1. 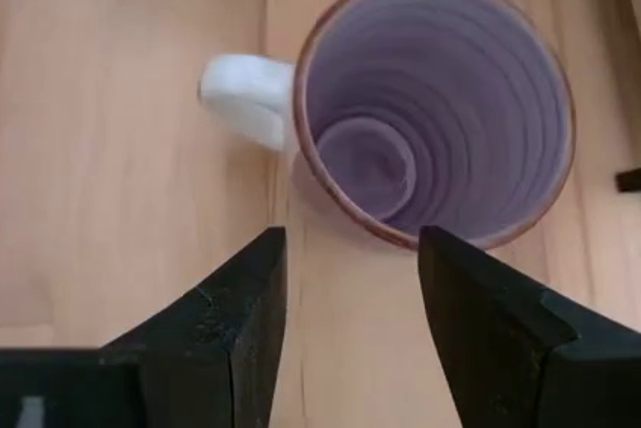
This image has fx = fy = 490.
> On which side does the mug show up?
Right.
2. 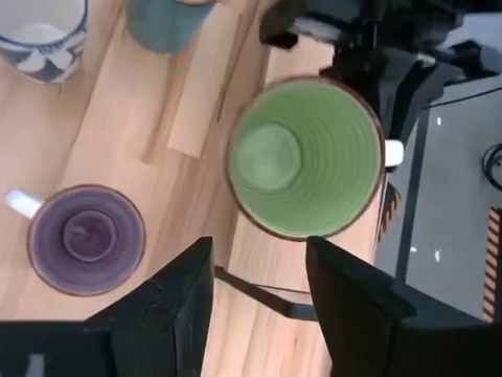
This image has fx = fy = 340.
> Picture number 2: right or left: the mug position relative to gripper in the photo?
Left.
